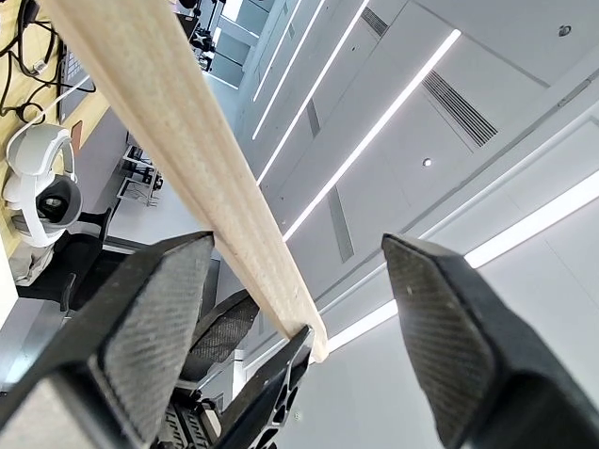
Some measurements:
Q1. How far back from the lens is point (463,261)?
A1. About 0.068 m

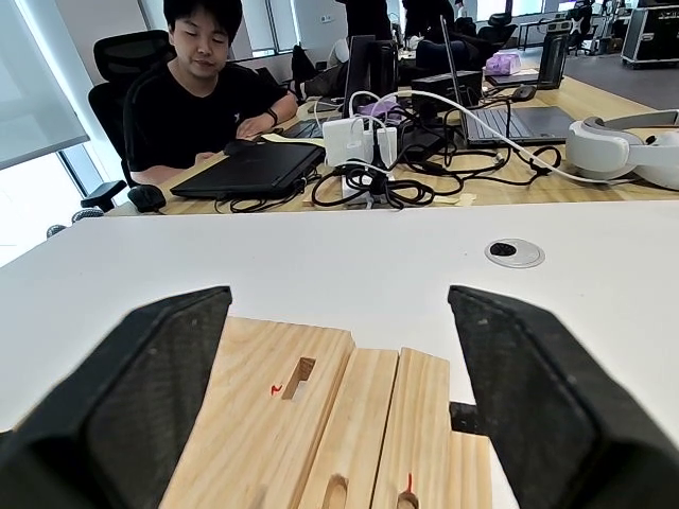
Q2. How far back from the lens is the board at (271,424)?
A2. About 0.203 m

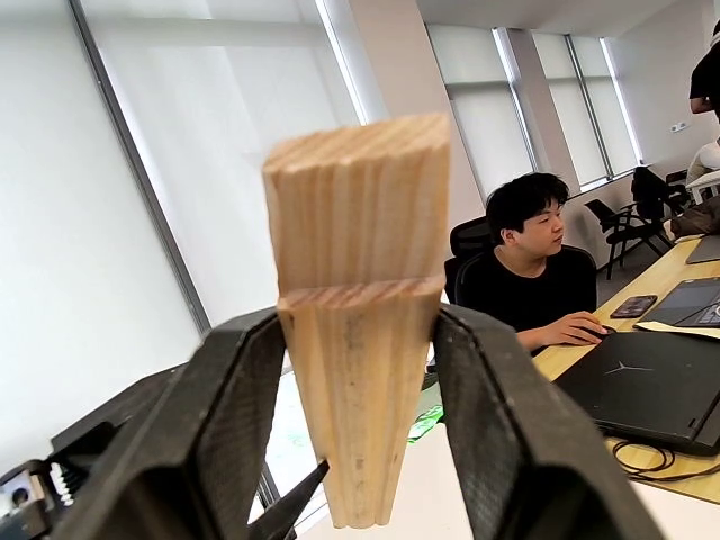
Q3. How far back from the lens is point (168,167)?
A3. About 1.374 m

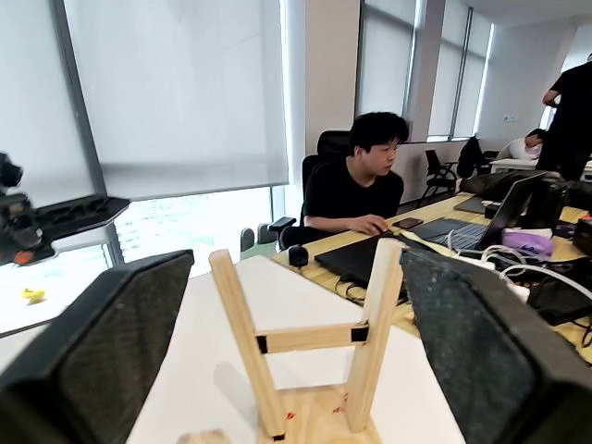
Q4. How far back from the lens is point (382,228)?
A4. About 1.012 m

